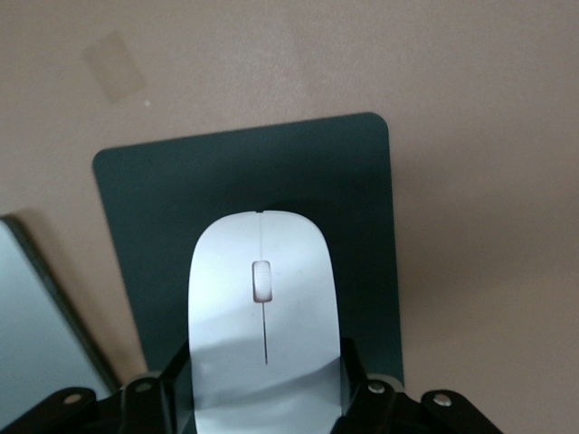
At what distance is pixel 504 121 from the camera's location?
0.18 metres

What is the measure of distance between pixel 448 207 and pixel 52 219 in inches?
8.98

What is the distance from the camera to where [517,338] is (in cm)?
21.8

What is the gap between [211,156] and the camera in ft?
0.63

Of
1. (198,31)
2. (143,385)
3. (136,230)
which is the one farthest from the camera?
(136,230)

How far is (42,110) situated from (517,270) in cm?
28.3

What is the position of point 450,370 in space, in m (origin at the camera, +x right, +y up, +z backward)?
(0.102, -0.096, -0.224)

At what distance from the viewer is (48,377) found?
216 mm

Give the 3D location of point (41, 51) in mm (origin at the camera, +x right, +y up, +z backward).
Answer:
(-130, 88, -180)

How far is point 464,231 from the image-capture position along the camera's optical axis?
0.20 metres

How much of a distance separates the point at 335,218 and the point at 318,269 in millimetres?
65

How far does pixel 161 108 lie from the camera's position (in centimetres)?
18.6

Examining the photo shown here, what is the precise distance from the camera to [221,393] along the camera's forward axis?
0.13m

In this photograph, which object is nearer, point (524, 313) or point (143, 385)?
point (143, 385)

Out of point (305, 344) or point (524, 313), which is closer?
point (305, 344)

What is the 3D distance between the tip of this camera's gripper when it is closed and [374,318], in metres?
0.08

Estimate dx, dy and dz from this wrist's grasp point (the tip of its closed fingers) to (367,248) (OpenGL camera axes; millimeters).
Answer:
(54, 47, -38)

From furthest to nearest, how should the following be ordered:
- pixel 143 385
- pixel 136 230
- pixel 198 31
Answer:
pixel 136 230
pixel 198 31
pixel 143 385

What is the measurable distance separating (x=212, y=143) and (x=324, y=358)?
123 millimetres

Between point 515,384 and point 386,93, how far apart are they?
20.2 cm

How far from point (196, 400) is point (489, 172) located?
0.603 ft

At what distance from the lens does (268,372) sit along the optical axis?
13.0 cm

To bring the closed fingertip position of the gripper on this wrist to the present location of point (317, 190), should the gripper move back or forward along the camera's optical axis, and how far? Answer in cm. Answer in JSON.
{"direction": "forward", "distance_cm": 3.1}

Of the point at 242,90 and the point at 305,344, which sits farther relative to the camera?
the point at 242,90

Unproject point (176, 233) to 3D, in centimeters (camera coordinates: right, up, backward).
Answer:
(-6.7, -0.7, -20.2)

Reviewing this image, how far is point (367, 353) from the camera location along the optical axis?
220 mm

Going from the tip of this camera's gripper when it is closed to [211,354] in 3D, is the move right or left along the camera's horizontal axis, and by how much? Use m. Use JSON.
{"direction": "left", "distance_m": 0.020}
